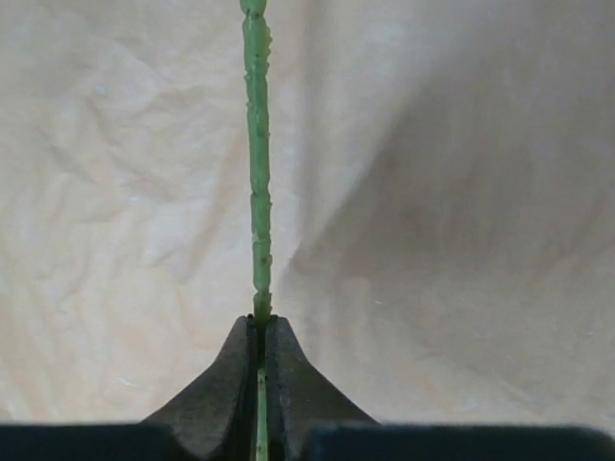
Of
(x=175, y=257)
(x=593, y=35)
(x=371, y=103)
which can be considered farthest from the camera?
(x=175, y=257)

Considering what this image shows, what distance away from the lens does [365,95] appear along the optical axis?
0.150 metres

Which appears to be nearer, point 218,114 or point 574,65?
point 574,65

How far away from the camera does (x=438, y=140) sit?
0.145m

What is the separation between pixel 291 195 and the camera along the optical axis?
6.42 inches

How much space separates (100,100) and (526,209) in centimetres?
13.5

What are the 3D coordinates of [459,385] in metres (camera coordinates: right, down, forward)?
(0.043, 0.044, 0.155)

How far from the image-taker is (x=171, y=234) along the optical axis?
0.181m

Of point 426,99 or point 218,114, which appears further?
point 218,114

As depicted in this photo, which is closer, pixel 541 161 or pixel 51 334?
pixel 541 161

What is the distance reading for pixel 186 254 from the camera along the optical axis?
18.1cm

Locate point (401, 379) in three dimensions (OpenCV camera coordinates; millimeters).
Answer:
(28, 45, 162)

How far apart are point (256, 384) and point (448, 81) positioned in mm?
93

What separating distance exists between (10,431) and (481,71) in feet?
0.440

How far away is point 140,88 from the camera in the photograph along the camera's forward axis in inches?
6.80

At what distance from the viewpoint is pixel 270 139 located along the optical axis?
16.2cm

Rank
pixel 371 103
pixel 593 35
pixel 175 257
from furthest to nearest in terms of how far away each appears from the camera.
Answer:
pixel 175 257
pixel 371 103
pixel 593 35

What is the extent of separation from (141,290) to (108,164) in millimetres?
46

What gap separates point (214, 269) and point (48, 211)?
0.236 feet

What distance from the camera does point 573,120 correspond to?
133mm

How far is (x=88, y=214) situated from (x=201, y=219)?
0.047 m

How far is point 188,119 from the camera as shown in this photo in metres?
0.170

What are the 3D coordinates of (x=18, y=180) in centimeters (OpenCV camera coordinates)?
(-11.0, -1.9, 19.8)
